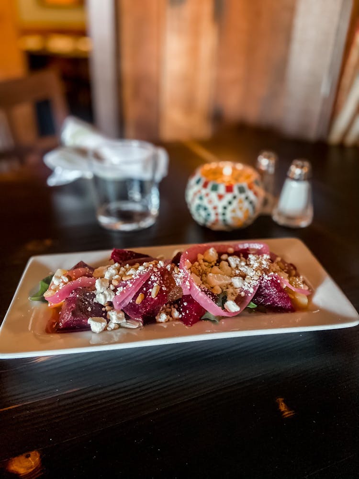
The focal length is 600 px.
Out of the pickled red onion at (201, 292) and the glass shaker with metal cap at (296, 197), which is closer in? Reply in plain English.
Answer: From the camera's viewpoint, the closer of the pickled red onion at (201, 292) and the glass shaker with metal cap at (296, 197) is the pickled red onion.
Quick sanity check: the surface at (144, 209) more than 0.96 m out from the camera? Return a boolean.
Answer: false
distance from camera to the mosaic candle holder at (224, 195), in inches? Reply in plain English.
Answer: The camera sees the mosaic candle holder at (224, 195) at a depth of 25.2 in.
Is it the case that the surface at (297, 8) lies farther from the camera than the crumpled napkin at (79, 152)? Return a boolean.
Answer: true
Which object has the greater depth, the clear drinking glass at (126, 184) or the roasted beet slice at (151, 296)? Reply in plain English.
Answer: Given the clear drinking glass at (126, 184) and the roasted beet slice at (151, 296), the farther one from the lens is the clear drinking glass.
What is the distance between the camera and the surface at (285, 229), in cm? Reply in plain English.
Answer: Looking through the camera, the surface at (285, 229) is about 68.6 cm away.
